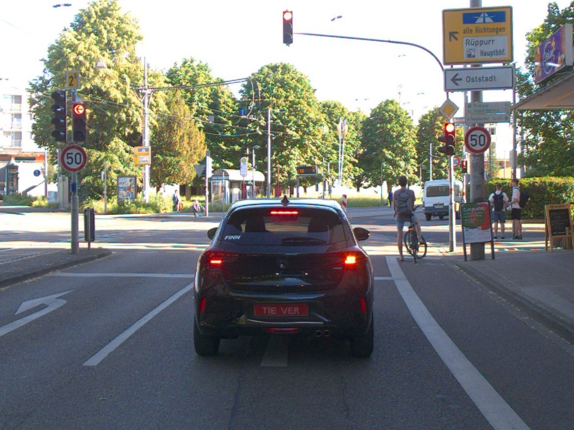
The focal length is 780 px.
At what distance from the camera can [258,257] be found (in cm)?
699

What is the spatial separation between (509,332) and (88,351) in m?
4.48

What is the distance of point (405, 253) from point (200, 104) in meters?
57.7

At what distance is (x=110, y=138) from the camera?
60230 mm

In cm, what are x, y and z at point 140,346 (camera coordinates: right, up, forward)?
(-145, -124, 784)

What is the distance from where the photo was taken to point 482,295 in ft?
38.1

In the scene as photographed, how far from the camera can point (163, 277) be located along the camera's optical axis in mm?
14061

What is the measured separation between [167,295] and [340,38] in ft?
36.7

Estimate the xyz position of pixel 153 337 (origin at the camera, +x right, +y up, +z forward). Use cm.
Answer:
(-140, -122, 831)

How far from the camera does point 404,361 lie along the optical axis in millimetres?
7168

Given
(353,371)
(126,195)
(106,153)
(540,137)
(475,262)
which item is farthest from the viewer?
(106,153)

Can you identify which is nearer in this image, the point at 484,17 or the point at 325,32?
the point at 484,17

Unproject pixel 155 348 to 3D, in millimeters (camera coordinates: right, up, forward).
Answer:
(-1277, -1240, 7720)

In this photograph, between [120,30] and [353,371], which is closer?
[353,371]

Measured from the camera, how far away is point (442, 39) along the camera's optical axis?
1729cm

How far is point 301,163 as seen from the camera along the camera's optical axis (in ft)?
253

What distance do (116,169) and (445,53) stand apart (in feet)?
151

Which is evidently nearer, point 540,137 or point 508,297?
point 508,297

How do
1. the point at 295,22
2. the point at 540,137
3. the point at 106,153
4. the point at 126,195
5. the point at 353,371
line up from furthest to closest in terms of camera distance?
the point at 106,153 > the point at 126,195 > the point at 540,137 > the point at 295,22 > the point at 353,371

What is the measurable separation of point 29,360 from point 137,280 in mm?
6257

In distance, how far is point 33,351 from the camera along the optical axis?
24.9 feet

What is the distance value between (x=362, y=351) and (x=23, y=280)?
759cm

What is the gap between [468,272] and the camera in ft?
49.8
